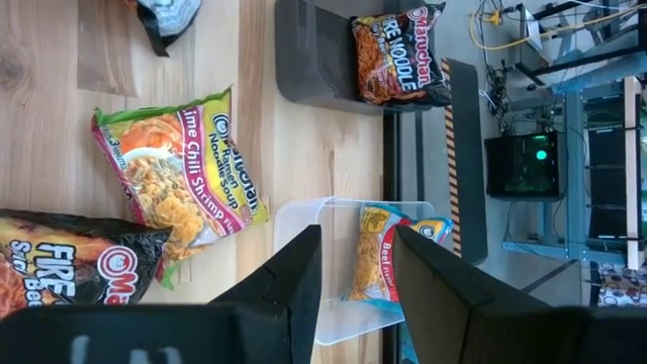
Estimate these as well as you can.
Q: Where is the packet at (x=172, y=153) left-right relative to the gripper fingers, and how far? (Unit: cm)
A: 13.1 centimeters left.
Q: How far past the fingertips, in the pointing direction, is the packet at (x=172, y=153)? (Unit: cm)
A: 14.7 centimeters.
